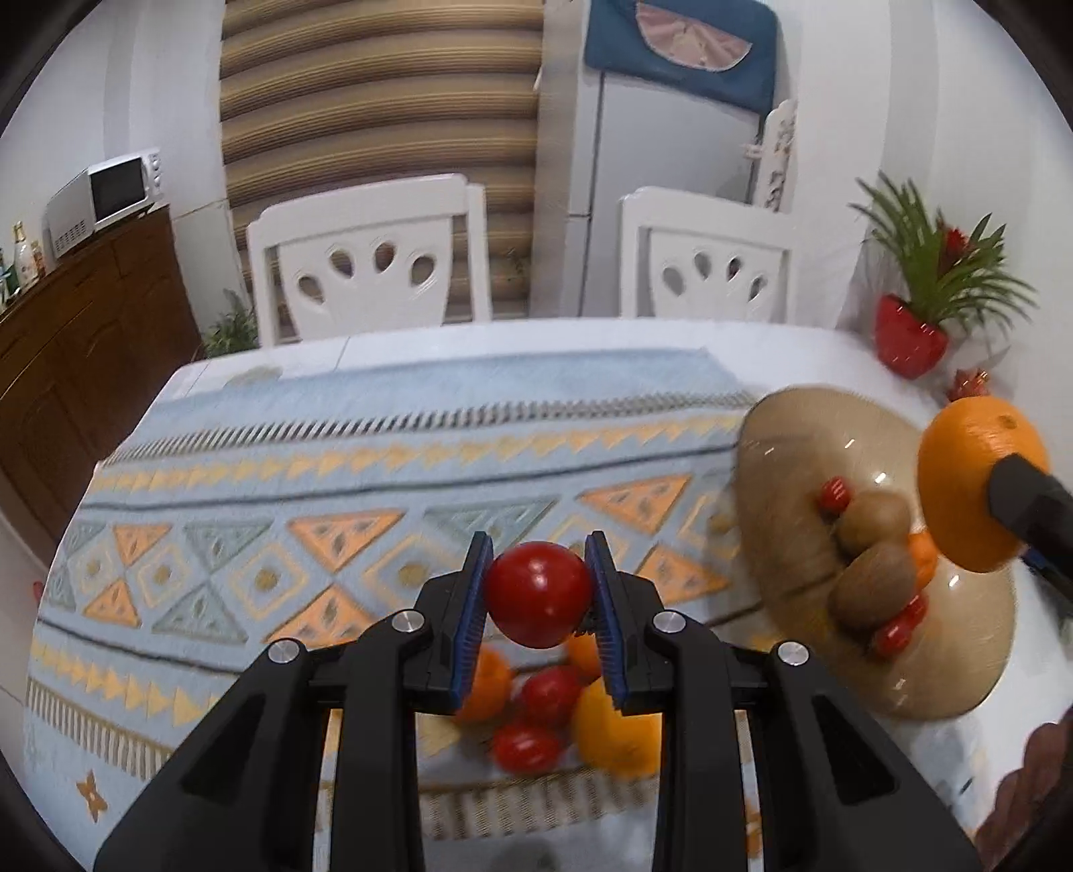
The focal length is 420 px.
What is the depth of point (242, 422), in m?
0.314
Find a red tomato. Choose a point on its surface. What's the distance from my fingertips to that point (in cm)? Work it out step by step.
Where the fingertips would meet: at (536, 549), depth ≈ 13.1 cm
Red tomato: at (538, 588), depth ≈ 9.7 cm
Ahead = object depth - fingertip depth = 9.7 - 13.1 = -3.4 cm
Right of the fingertips ≈ 0.0 cm
Down from the fingertips ≈ 0.1 cm
Straight-line distance = sqrt(ahead^2 + right^2 + down^2) = sqrt((-3.4)^2 + 0.0^2 + 0.1^2) = 3.4 cm
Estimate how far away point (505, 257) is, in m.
1.589
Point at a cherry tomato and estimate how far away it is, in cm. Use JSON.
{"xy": [523, 749], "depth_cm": 14.4}
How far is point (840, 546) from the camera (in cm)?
24.2
